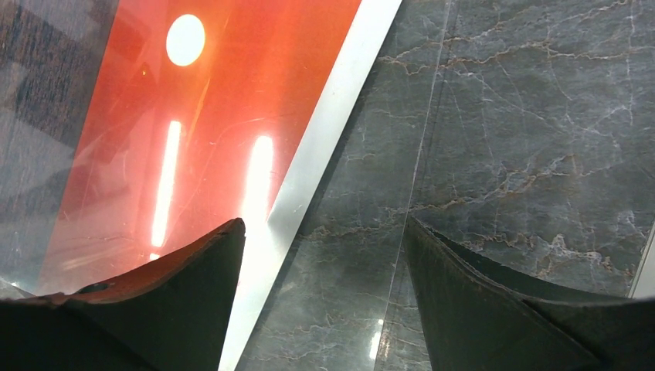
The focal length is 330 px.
Along the viewing direction, how far away is point (55,257)?
A. 16.6 inches
B. 4.3 inches
C. 8.4 inches
D. 2.2 inches
C

What depth does the camera see point (49,173) at?
A. 15.7 inches
B. 8.2 inches
B

Point (32,19) and point (646,236): which one is nearer to the camera?
A. point (32,19)
B. point (646,236)
B

does point (43,120) exceed 3.6 inches in distance from the camera
A. Yes
B. No
A

What distance separates point (636,127) from the camera?
A. 3.2 inches
B. 5.0 inches
B

Estimate how far point (32,19) lies from point (388,244) in the physical scene.
A. 70.7 inches
B. 9.8 inches
C. 36.6 inches
D. 18.9 inches
B

